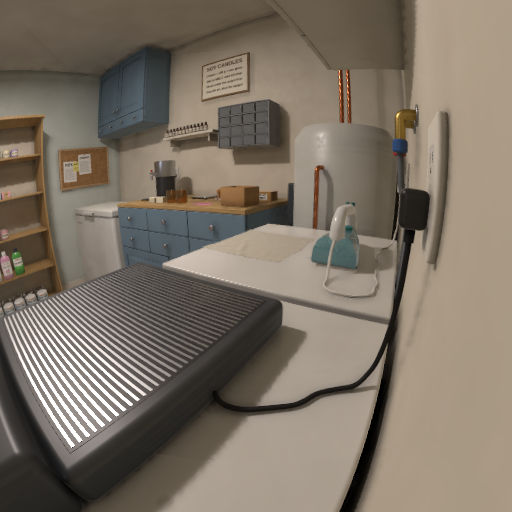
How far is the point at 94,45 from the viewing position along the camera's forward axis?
1.40 metres

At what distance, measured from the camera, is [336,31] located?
1.683ft

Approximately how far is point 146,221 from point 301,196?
1.02 meters

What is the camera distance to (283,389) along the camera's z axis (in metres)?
0.26

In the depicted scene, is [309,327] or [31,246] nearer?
[309,327]

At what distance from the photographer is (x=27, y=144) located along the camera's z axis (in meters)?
1.60

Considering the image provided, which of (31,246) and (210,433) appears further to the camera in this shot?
(31,246)

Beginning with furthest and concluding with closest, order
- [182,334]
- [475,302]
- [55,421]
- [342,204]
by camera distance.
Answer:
[342,204] > [182,334] > [55,421] > [475,302]

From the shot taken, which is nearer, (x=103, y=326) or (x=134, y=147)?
(x=103, y=326)

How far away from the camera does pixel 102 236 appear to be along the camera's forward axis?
1.95 meters

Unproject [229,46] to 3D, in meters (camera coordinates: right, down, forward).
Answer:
(-0.205, -1.622, 1.574)

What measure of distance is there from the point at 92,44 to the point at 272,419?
2.63m

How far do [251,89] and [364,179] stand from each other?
117.8 centimetres

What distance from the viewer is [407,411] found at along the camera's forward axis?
0.13 meters

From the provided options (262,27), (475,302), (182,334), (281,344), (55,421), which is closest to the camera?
(475,302)

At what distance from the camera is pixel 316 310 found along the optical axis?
0.43m

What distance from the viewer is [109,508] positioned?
11.3 cm

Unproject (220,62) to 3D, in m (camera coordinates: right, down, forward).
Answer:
(-0.275, -1.498, 1.638)

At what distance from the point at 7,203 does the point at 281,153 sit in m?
2.40

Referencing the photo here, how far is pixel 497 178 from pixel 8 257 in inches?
101.91

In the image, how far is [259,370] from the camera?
0.29 metres

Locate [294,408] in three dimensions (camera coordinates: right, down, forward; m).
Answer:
(0.040, 0.157, 0.237)

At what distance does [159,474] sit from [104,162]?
300.7 cm
